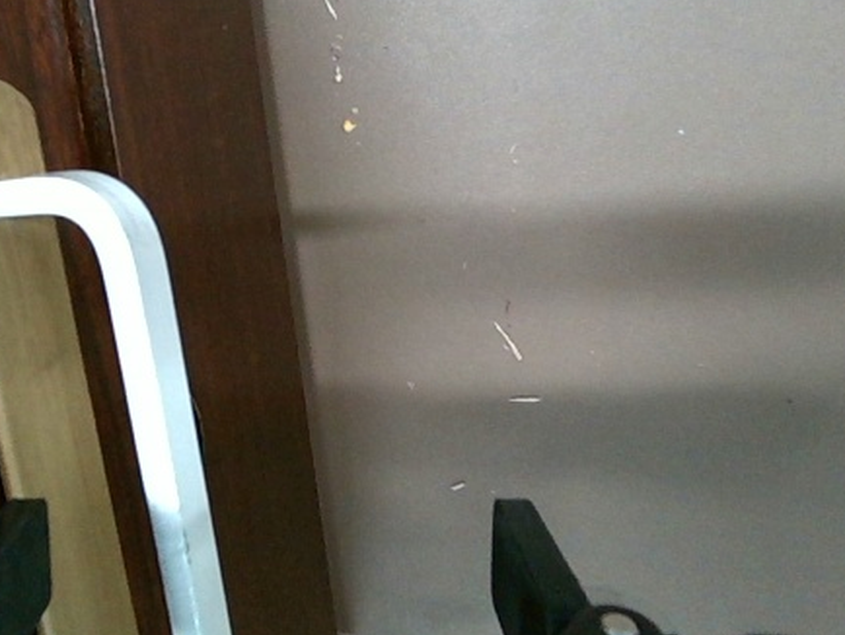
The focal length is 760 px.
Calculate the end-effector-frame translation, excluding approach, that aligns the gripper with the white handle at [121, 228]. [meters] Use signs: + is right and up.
(-0.028, +0.064)
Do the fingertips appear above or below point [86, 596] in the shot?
above
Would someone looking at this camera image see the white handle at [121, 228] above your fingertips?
yes
